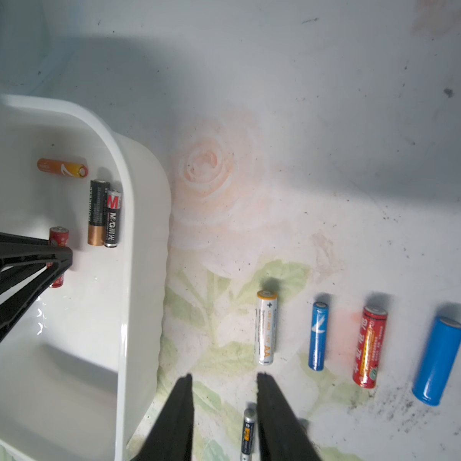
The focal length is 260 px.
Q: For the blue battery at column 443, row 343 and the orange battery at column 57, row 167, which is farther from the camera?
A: The orange battery
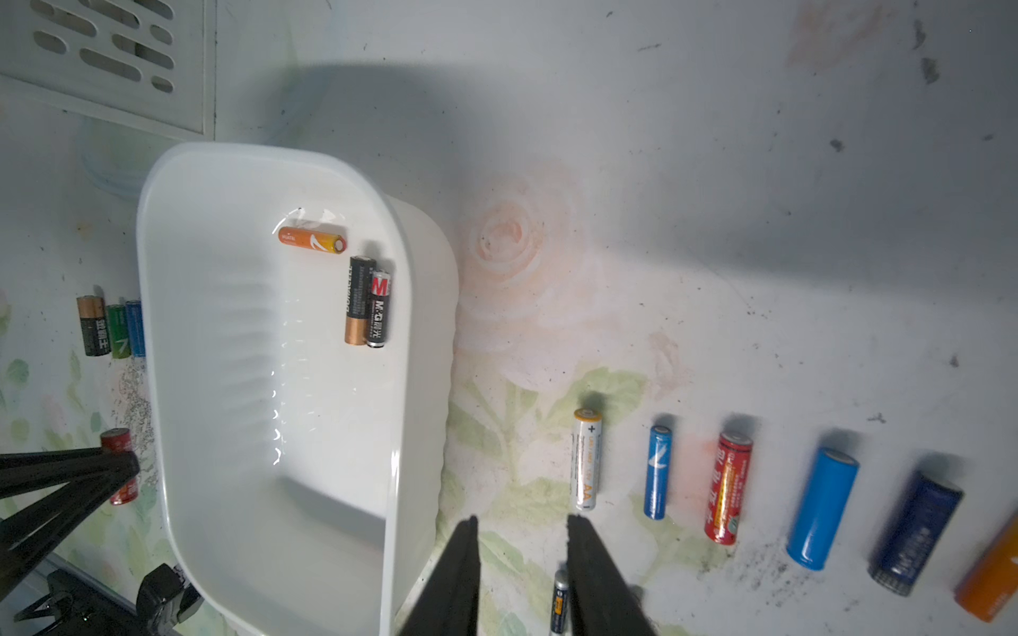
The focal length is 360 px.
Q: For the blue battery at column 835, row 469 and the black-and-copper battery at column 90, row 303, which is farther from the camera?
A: The black-and-copper battery
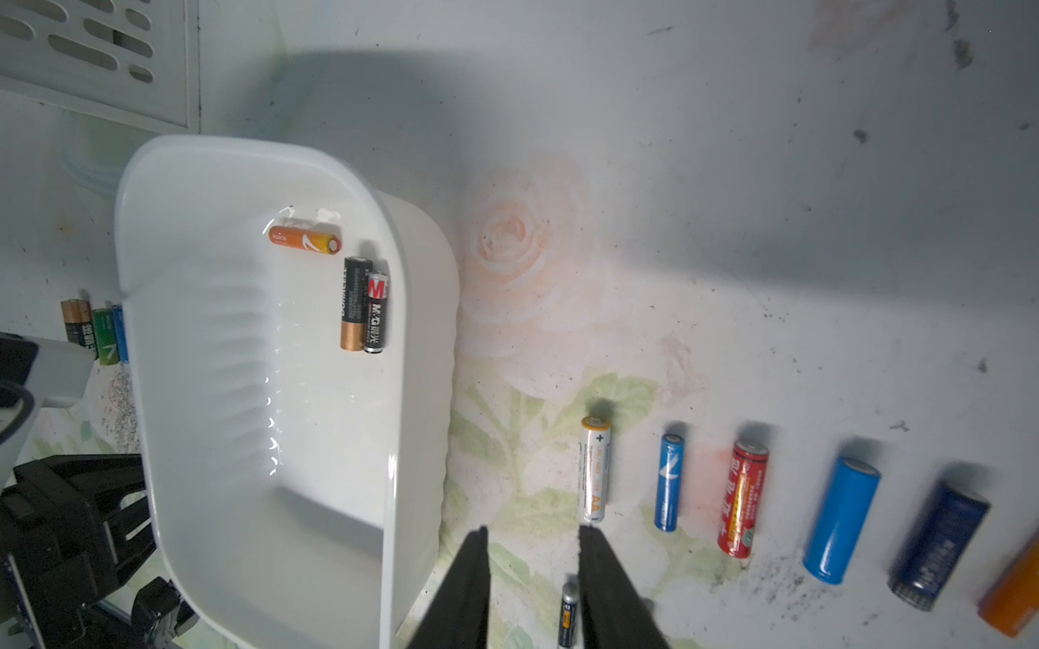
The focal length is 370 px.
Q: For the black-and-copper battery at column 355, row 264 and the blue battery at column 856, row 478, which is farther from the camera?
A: The black-and-copper battery
